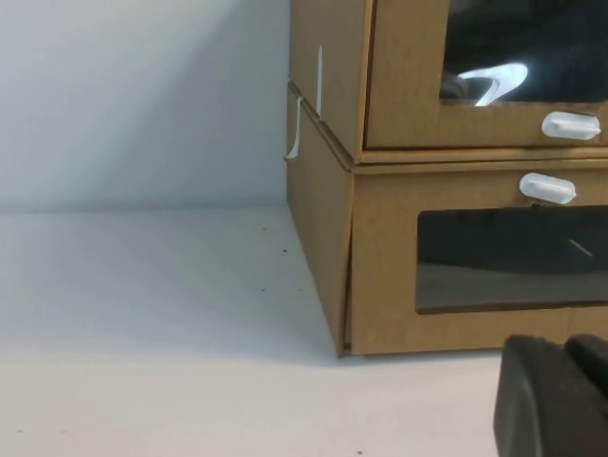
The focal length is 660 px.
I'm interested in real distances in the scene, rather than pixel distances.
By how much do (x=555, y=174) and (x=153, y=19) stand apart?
0.413m

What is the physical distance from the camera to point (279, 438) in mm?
385

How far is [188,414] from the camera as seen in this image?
403 mm

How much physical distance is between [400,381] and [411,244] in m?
0.091

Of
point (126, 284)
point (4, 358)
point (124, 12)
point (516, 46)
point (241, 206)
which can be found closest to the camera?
point (516, 46)

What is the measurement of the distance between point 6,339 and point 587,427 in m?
0.470

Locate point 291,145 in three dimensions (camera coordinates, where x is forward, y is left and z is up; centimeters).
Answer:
(68.6, 1.2, 8.6)

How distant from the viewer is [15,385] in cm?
42.6

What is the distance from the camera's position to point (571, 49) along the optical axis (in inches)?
16.03

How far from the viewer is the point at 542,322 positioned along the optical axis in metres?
0.471

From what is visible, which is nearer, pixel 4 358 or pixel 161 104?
pixel 4 358

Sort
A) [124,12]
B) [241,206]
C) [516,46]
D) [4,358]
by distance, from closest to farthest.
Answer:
[516,46] → [4,358] → [124,12] → [241,206]

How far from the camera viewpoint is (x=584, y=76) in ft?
1.359

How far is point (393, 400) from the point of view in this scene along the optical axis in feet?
1.383

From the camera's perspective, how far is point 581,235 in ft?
1.499

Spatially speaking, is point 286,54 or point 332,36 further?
point 286,54

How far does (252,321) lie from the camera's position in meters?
0.508

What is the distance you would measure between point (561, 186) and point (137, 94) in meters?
0.430

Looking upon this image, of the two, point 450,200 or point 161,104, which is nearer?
point 450,200

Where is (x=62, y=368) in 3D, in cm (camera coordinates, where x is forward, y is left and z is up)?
(44.4, 16.0, -9.4)

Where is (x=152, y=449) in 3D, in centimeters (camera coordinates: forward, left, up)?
(37.2, 8.5, -12.4)

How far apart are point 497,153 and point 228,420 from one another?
0.234 m

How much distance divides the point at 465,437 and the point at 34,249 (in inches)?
16.85
